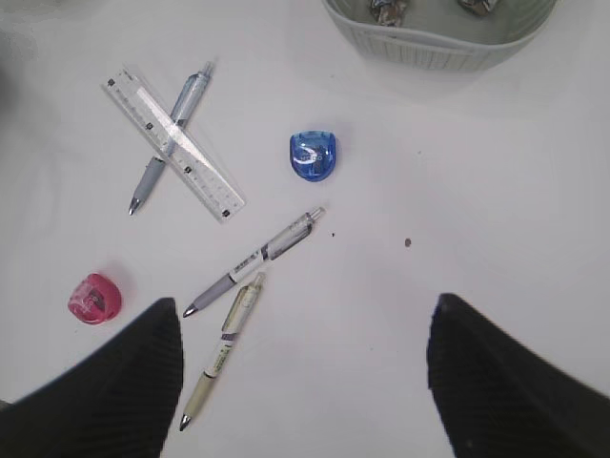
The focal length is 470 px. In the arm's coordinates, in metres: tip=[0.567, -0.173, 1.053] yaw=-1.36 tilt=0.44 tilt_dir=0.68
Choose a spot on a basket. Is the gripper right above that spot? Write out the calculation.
Basket: pixel (439, 37)
Going straight down, the gripper lands at: (364, 231)
Gap right in the image ~ 0.049 m
Gap up in the image ~ 0.123 m
Image right, in the arm's axes = (cos(yaw), sin(yaw)) = (cos(-1.36), sin(-1.36)) = (0.209, -0.978)
Image up, in the arm's axes = (-sin(yaw), cos(yaw)) = (0.978, 0.209)
Move = gap right * image right + gap up * image up = 0.049 * (0.209, -0.978) + 0.123 * (0.978, 0.209) = (0.131, -0.022) m
Target = tip + move = (0.567, -0.173) + (0.131, -0.022) = (0.698, -0.195) m
Distance to move = sqrt(0.131**2 + (-0.022)**2) = 0.133 m
Lined up (within 0.02 m)? 0.133 >= 0.02, so no
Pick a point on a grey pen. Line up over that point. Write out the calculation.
Grey pen: pixel (193, 90)
Going straight down, the gripper lands at: (364, 231)
Gap right in the image ~ -0.147 m
Gap up in the image ~ 0.119 m
Image right, in the arm's axes = (cos(yaw), sin(yaw)) = (cos(-1.36), sin(-1.36)) = (0.209, -0.978)
Image up, in the arm's axes = (-sin(yaw), cos(yaw)) = (0.978, 0.209)
Move = gap right * image right + gap up * image up = -0.147 * (0.209, -0.978) + 0.119 * (0.978, 0.209) = (0.086, 0.169) m
Target = tip + move = (0.567, -0.173) + (0.086, 0.169) = (0.653, -0.004) m
Distance to move = sqrt(0.086**2 + 0.169**2) = 0.190 m
Lined up to begin with (within 0.02 m)? 0.190 >= 0.02, so no
